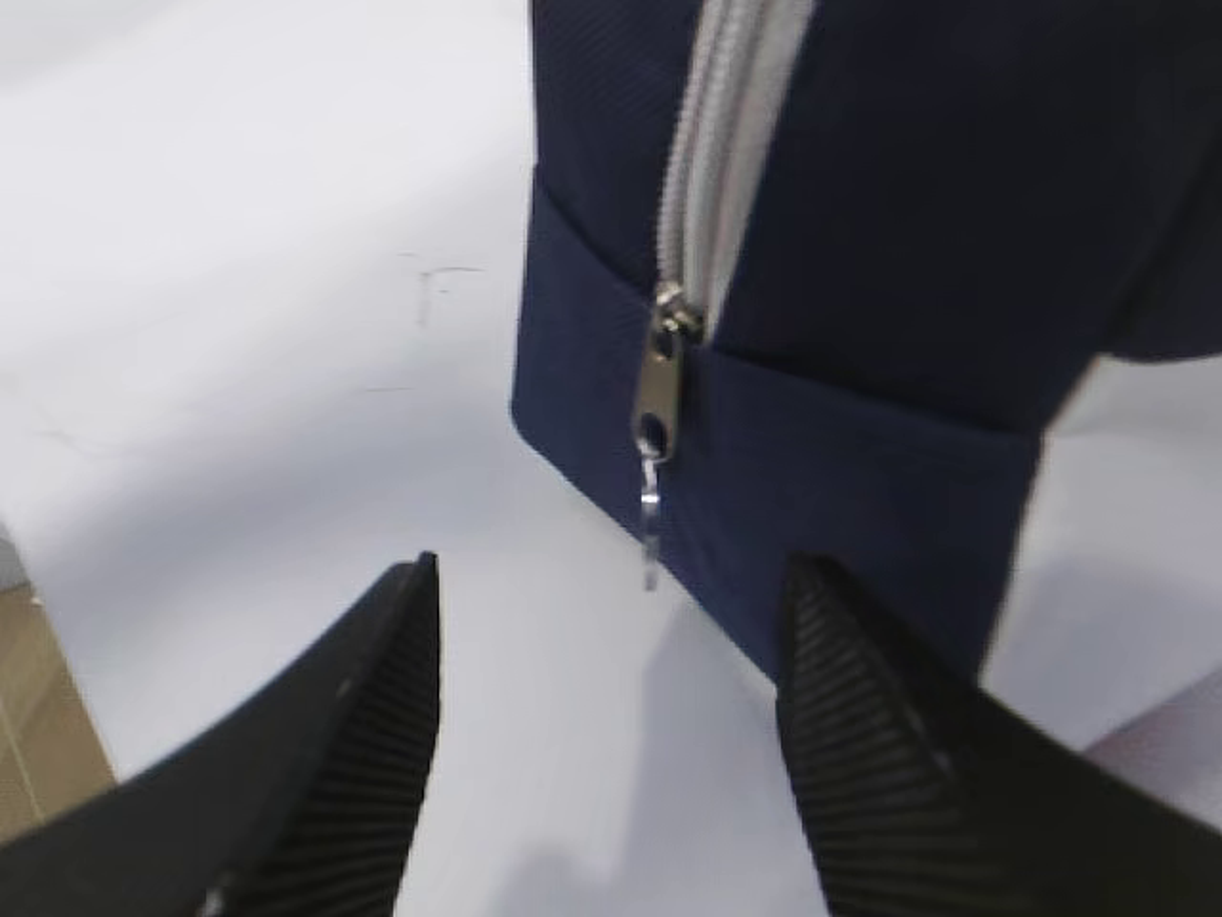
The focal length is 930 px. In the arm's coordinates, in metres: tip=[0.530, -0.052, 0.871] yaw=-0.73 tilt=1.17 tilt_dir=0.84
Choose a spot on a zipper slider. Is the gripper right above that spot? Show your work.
Zipper slider: at (676, 325)
Spot straight below the gripper: (607, 854)
Error right in the image ≈ 0.011 m
Error up in the image ≈ 0.045 m
Image right, in the arm's axes = (cos(yaw), sin(yaw)) = (cos(-0.73), sin(-0.73)) = (0.745, -0.667)
Image up, in the arm's axes = (-sin(yaw), cos(yaw)) = (0.667, 0.745)
Move = error right × image right + error up × image up = 0.011 × (0.745, -0.667) + 0.045 × (0.667, 0.745) = (0.038, 0.026) m
New position = tip + move = (0.530, -0.052) + (0.038, 0.026) = (0.568, -0.026) m
Distance to move = √(0.038² + 0.026²) = 0.046 m
Lined up (within 0.02 m)? 0.046 ≥ 0.02, so no
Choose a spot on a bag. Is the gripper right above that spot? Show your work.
Bag: at (846, 234)
Spot straight below the gripper: (607, 854)
Error right in the image ≈ 0.031 m
Error up in the image ≈ 0.033 m
Image right, in the arm's axes = (cos(yaw), sin(yaw)) = (cos(-0.73), sin(-0.73)) = (0.745, -0.667)
Image up, in the arm's axes = (-sin(yaw), cos(yaw)) = (0.667, 0.745)
Move = error right × image right + error up × image up = 0.031 × (0.745, -0.667) + 0.033 × (0.667, 0.745) = (0.045, 0.004) m
New position = tip + move = (0.530, -0.052) + (0.045, 0.004) = (0.575, -0.048) m
Distance to move = √(0.045² + 0.004²) = 0.045 m
Lined up (within 0.02 m)? 0.045 ≥ 0.02, so no
